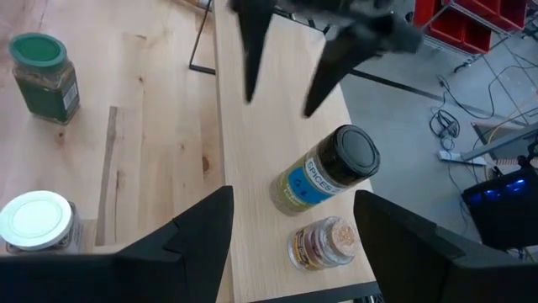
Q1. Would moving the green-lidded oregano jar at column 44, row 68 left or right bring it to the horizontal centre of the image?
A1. right

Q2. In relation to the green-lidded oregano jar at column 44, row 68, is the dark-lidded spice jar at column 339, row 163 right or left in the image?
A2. right

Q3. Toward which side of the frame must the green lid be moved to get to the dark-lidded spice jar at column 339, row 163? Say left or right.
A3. right

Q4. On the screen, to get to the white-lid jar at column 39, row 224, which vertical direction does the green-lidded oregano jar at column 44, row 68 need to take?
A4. down

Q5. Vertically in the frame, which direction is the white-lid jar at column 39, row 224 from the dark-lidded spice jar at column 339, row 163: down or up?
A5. down

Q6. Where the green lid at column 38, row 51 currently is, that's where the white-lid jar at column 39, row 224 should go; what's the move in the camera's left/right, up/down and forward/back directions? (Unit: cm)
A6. left 5.5cm, up 16.0cm, forward 6.3cm

